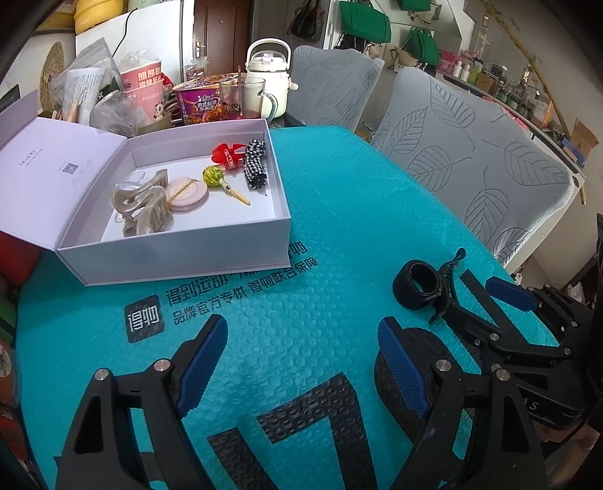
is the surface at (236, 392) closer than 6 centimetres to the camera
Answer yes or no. no
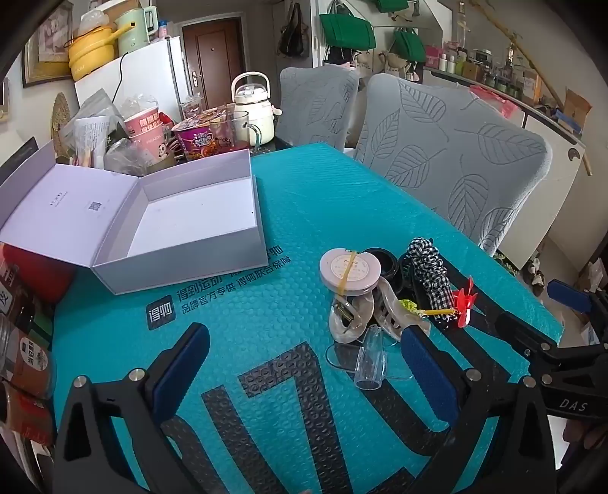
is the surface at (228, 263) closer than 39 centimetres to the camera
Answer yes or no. yes
